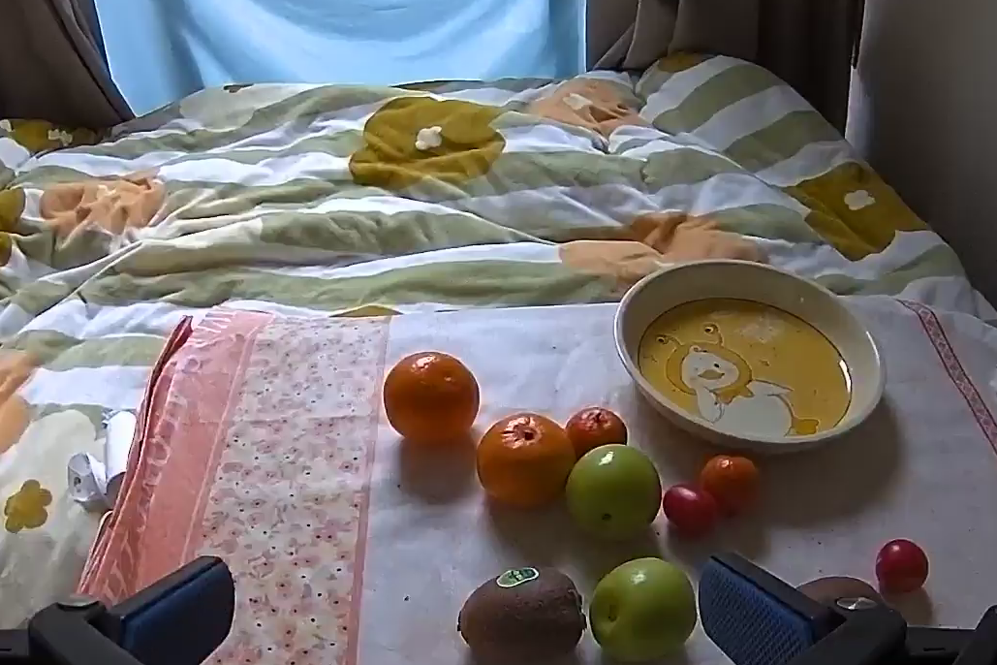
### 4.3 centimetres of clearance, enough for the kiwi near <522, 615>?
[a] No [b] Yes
[a] No

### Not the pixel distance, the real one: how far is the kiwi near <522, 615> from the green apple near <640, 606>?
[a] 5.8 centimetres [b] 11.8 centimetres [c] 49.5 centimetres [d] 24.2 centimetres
[a] 5.8 centimetres

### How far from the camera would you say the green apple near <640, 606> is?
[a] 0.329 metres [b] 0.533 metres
[a] 0.329 metres

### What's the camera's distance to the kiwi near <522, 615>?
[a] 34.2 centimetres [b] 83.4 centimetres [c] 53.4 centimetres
[a] 34.2 centimetres

